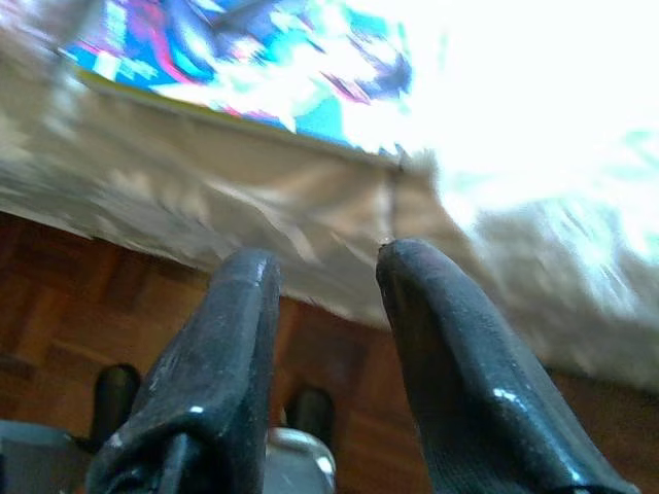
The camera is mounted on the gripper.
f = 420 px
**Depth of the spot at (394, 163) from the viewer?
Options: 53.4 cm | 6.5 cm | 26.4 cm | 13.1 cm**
26.4 cm

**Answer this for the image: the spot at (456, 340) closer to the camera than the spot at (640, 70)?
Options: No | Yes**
Yes

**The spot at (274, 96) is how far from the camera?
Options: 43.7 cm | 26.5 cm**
26.5 cm

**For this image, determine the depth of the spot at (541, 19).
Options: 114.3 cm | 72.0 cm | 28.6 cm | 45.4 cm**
28.6 cm

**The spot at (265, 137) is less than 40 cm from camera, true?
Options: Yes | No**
Yes

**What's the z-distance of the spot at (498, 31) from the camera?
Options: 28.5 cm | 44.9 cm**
28.5 cm

